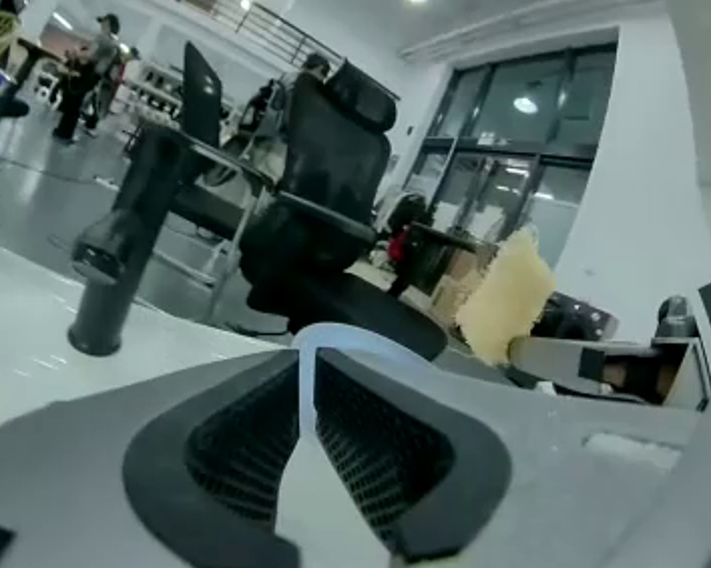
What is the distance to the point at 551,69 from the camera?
144.58 inches

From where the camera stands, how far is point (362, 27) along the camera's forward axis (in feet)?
15.30

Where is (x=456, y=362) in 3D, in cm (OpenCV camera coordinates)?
(77.3, 61.4, 239.2)

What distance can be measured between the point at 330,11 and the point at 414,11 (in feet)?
5.49

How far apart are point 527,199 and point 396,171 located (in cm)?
242.7

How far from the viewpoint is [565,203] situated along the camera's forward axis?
136.21 inches

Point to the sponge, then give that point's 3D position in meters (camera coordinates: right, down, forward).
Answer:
[507, 294], at (0.108, 0.011, 0.216)

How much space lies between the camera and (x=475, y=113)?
15.272 ft

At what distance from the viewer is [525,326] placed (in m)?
0.23

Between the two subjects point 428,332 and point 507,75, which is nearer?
point 428,332

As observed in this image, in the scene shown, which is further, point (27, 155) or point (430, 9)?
point (430, 9)

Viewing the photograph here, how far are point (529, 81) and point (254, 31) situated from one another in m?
4.92

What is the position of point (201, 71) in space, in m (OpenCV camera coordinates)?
(-0.590, -0.802, 0.882)

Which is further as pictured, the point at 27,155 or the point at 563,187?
the point at 563,187

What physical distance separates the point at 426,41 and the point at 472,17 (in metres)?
1.06

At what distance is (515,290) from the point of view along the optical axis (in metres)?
0.22

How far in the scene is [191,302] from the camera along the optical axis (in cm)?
126.0

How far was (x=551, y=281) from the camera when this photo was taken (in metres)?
0.23
